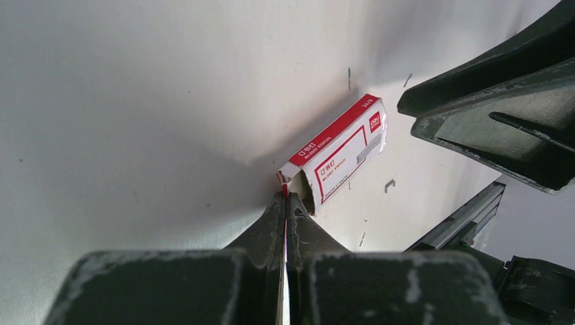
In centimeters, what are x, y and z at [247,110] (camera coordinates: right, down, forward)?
(-1.8, -2.3, 12.4)

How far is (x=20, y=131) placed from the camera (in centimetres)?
7.7

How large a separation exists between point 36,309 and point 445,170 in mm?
356

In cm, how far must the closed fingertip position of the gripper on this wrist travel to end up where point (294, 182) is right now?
1.2

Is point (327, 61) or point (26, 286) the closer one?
point (26, 286)

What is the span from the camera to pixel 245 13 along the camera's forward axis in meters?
0.110

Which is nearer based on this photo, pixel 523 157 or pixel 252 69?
pixel 252 69

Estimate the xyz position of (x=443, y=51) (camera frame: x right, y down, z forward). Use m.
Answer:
(0.126, -0.093, 0.237)

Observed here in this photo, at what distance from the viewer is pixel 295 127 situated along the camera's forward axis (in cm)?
14.7

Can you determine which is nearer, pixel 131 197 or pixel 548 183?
pixel 131 197

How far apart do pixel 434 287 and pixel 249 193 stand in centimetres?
11.3

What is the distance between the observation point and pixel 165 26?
93 mm

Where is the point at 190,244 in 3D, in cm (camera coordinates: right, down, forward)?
(-4.2, 3.4, 12.4)

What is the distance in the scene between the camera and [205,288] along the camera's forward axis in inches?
1.22

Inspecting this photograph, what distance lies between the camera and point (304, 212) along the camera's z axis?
111 mm

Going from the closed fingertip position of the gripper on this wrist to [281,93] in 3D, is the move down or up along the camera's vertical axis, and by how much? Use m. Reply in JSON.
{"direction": "up", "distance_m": 0.050}

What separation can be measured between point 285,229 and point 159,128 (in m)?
0.056

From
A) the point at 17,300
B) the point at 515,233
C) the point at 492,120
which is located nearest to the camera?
the point at 17,300

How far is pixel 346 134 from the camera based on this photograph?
0.152 meters

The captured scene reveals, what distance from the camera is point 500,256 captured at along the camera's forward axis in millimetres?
670

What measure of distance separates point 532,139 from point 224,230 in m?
0.160

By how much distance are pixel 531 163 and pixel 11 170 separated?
0.216 metres

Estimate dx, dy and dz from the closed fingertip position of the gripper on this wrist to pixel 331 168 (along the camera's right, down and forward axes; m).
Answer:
(0.024, -0.015, 0.001)

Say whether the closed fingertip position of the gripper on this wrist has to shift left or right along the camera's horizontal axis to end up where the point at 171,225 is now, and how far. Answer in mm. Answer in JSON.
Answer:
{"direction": "left", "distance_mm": 45}

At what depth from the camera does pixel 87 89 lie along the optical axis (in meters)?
0.084

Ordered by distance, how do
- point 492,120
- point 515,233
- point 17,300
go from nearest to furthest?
1. point 17,300
2. point 492,120
3. point 515,233

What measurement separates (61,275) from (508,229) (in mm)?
801
